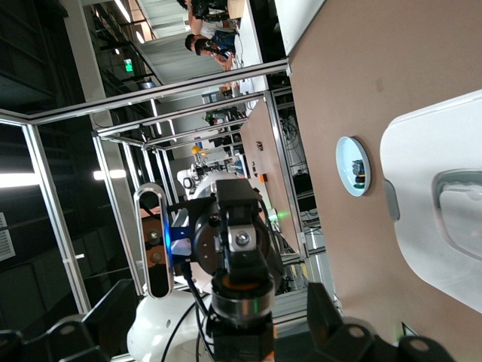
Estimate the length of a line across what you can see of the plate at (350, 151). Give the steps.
Real span ≈ 17.6 cm
Opposite edges: (349, 137), (357, 196)
Span in pixels = √((357 − 349)² + (196 − 137)²) = 60 px
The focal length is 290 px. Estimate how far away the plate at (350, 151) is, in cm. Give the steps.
Depth = focal length × real span ÷ span in pixels = 290 × 17.6 ÷ 60 = 85.1 cm
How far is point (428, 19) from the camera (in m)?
0.485
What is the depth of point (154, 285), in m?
0.296
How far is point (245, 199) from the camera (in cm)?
19.1
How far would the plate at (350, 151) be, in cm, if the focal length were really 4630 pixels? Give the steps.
Depth = focal length × real span ÷ span in pixels = 4630 × 17.6 ÷ 60 = 1358.1 cm
